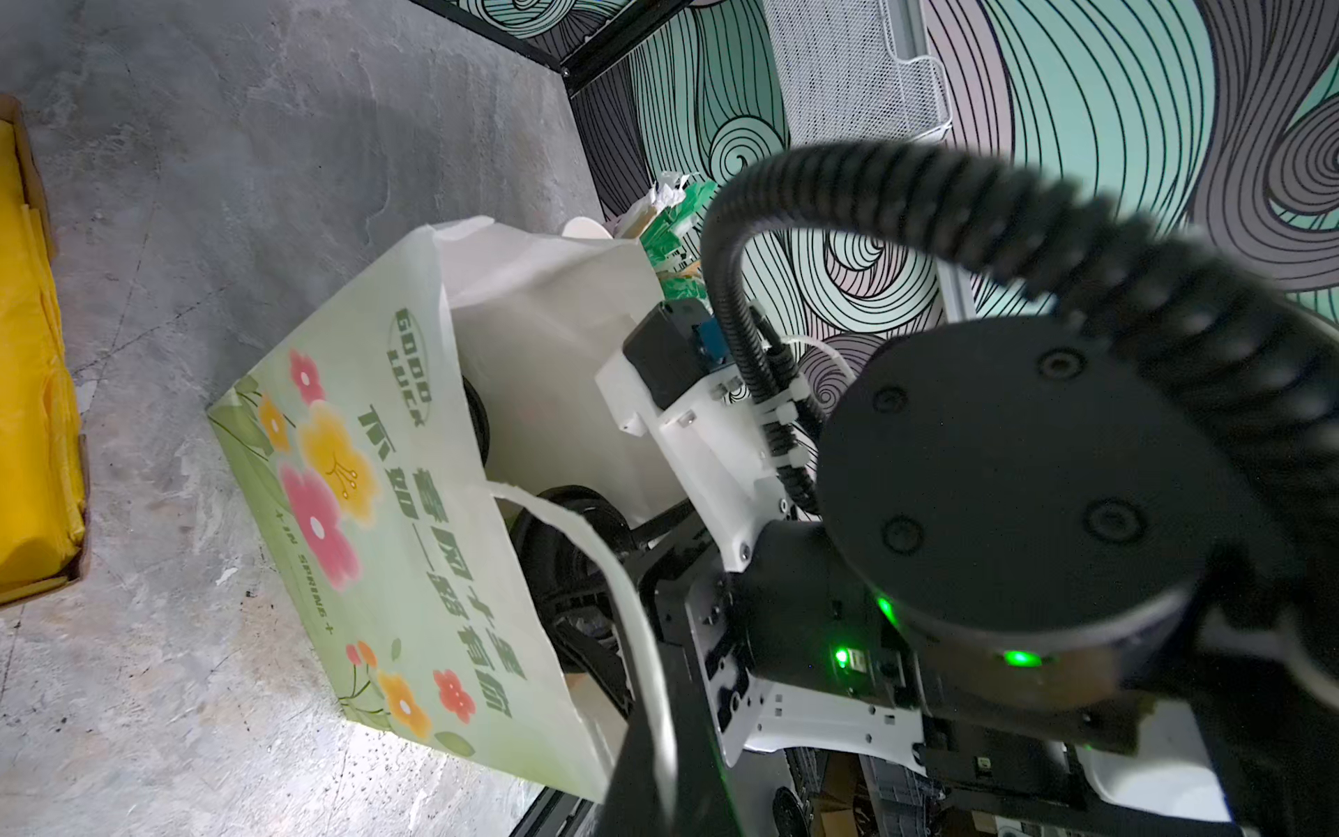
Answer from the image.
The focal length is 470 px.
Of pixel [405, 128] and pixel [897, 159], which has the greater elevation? pixel [897, 159]
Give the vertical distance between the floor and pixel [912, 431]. 0.373 m
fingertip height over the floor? 0.320 m
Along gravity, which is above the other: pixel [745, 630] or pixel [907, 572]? pixel [907, 572]
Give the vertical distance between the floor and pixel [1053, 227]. 0.392 m
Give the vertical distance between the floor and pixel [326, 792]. 0.000 m
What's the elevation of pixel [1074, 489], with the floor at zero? 0.392 m
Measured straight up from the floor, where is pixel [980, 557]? 0.379 m
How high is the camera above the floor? 0.380 m
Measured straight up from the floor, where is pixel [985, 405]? 0.385 m
